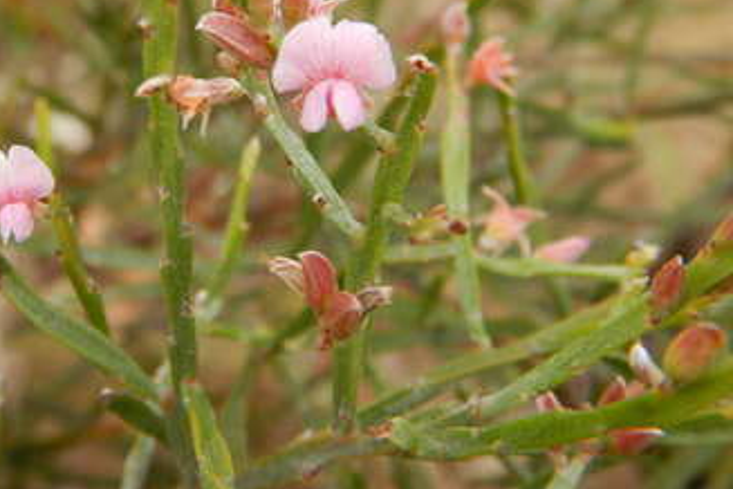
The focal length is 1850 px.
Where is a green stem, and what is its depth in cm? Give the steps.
Position in the image: (379, 236)
Opposite edges: (335, 425), (424, 61)
Size in the image = √((424 − 335)² + (425 − 61)²) = 375 px
Actual size ≈ 2.6 cm
Distance from the camera = focal length × actual size ÷ size in the image = 1850 × 2.6 ÷ 375 = 12.8 cm
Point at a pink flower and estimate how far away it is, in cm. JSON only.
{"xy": [332, 70], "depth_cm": 12.3}
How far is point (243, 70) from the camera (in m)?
0.128
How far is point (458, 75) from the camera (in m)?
0.160
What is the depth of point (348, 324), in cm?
12.7
